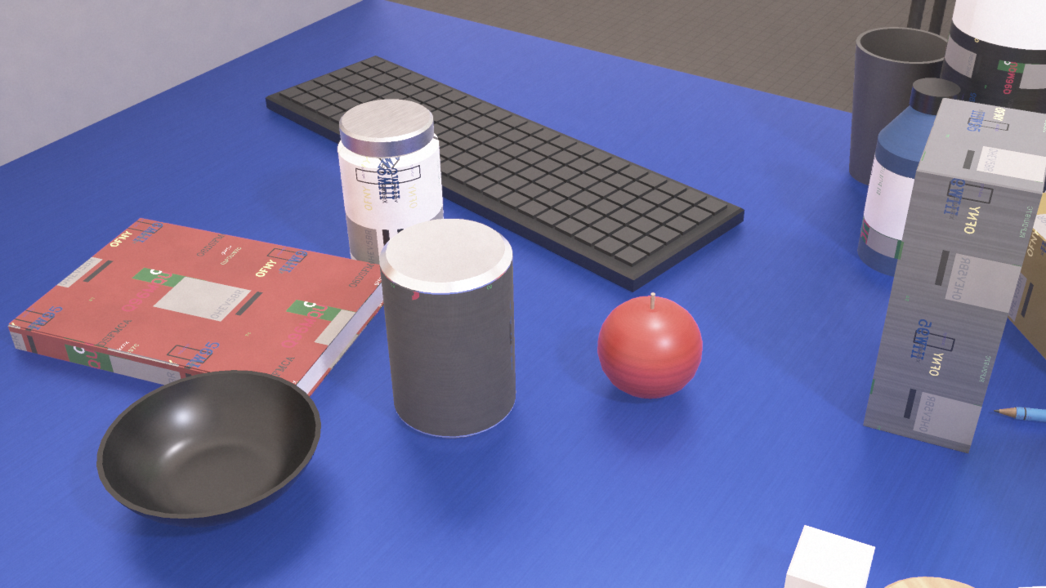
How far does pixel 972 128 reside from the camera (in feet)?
1.970

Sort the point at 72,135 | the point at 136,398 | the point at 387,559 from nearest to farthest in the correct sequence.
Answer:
the point at 387,559, the point at 136,398, the point at 72,135

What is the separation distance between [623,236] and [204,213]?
1.076 feet

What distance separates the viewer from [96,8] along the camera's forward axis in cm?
97.6

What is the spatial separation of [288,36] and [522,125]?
34.8 cm

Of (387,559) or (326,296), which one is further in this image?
(326,296)

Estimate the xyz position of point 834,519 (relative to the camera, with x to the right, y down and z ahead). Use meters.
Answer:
(0.166, 0.121, 0.600)

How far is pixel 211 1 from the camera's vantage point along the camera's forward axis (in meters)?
1.079

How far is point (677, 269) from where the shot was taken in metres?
0.801

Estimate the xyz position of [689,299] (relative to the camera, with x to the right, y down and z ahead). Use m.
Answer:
(0.114, 0.004, 0.771)

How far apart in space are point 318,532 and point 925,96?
46.8 centimetres

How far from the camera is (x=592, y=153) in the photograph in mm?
913

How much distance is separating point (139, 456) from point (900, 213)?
20.10 inches

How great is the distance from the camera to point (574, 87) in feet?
3.474

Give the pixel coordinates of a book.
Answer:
[203,308]

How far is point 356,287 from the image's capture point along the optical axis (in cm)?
75.4

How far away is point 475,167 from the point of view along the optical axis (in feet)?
2.941

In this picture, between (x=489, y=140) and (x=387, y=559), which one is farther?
(x=489, y=140)

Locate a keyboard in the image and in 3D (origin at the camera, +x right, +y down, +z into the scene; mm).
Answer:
(531,175), at (7, -94, 884)
